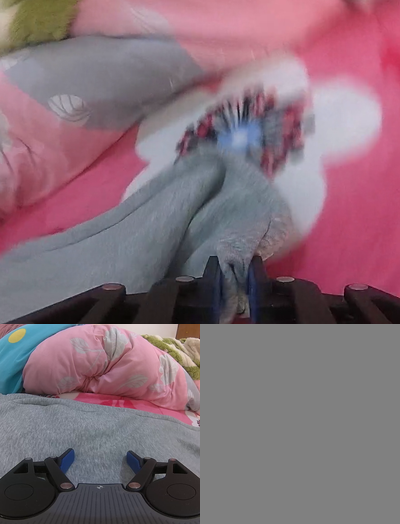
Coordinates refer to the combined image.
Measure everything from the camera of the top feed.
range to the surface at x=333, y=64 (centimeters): 26.2
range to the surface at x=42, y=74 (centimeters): 32.7
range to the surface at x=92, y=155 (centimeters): 37.4
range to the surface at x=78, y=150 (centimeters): 37.5
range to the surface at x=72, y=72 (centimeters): 32.8
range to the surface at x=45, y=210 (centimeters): 36.1
